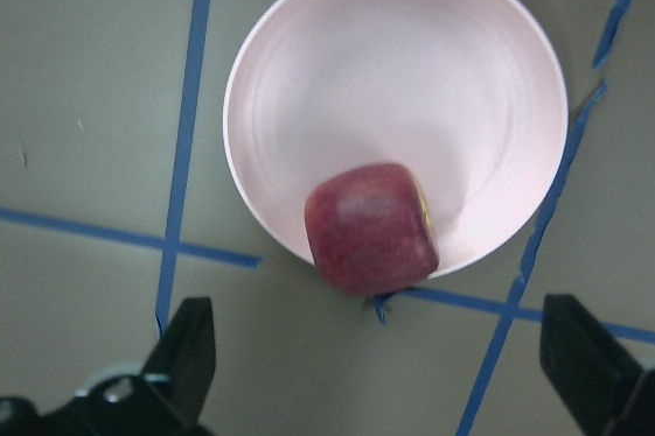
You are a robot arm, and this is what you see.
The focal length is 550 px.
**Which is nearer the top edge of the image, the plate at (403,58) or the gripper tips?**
the plate at (403,58)

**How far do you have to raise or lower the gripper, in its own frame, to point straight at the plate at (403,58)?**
7.4 cm up

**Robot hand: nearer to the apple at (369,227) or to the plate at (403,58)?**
the apple

